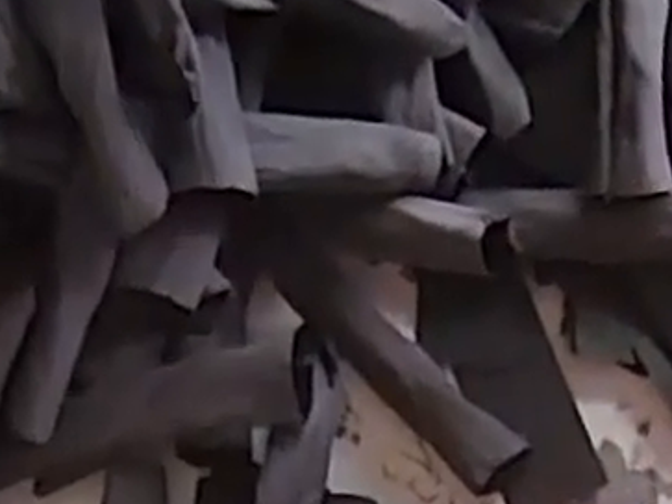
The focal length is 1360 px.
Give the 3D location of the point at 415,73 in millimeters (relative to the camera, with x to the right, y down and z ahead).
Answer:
(34, -75, 575)

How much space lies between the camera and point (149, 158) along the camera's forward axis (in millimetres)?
508

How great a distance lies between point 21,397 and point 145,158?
11.5 centimetres

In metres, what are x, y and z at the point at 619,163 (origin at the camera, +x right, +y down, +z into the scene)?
(0.122, -0.038, 0.587)

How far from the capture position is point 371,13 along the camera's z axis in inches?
22.00

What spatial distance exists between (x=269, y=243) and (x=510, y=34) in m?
0.146

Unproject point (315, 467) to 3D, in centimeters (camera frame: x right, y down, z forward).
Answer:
(-0.8, 9.0, 56.3)

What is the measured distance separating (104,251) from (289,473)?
0.118m

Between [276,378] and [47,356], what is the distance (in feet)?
0.303

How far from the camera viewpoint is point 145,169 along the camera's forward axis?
508 millimetres

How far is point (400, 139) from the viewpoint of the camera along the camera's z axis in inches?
22.46

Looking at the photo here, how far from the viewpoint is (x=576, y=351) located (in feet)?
2.002

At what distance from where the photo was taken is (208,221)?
0.571 m

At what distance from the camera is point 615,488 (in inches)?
23.36

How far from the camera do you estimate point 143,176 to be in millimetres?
508

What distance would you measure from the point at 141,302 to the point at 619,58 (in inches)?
8.95

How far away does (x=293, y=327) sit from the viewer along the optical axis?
614mm
